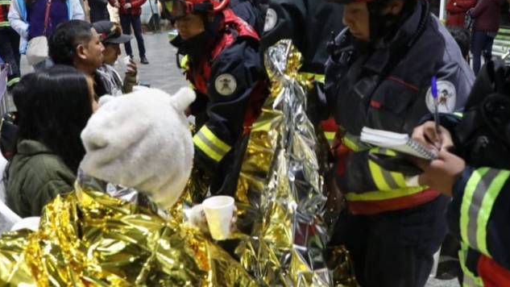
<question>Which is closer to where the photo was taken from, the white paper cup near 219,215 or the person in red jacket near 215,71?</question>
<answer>white paper cup</answer>
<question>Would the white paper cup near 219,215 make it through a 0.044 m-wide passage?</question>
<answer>nope</answer>
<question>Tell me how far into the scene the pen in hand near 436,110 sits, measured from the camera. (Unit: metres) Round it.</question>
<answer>1.1</answer>
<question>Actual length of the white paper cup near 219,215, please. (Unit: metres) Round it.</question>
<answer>0.1</answer>
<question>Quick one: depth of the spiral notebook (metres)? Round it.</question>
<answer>1.1</answer>
